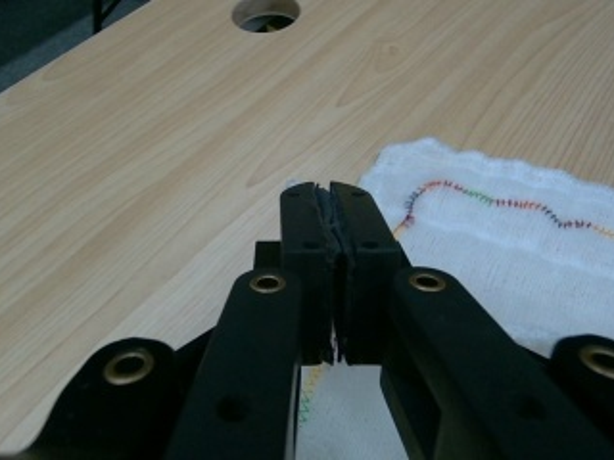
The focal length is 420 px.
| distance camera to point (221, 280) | 7.5 in. |
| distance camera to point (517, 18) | 11.3 in. |
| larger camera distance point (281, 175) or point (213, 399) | Point (281, 175). |
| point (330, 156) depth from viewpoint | 8.9 in. |
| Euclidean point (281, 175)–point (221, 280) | 2.6 in. |
